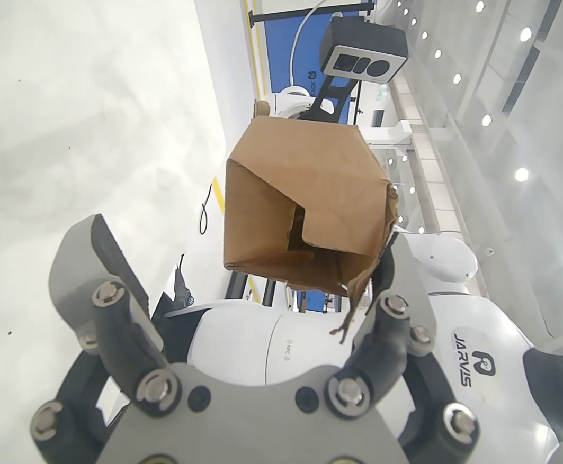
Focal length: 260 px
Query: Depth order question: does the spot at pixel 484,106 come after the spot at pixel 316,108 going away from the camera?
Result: yes
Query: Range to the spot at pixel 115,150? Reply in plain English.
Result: As far as I can tell, the spot at pixel 115,150 is 0.308m from the camera.
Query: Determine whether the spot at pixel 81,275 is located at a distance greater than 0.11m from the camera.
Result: no
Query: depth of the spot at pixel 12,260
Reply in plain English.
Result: Looking through the camera, the spot at pixel 12,260 is about 0.198m away.
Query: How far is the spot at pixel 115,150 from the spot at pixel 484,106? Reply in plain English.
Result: The estimated distance from the spot at pixel 484,106 to the spot at pixel 115,150 is 5.983m.
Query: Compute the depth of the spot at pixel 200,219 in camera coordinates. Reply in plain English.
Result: Seen from the camera, the spot at pixel 200,219 lies at a depth of 1.809m.
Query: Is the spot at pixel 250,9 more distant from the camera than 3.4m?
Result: no
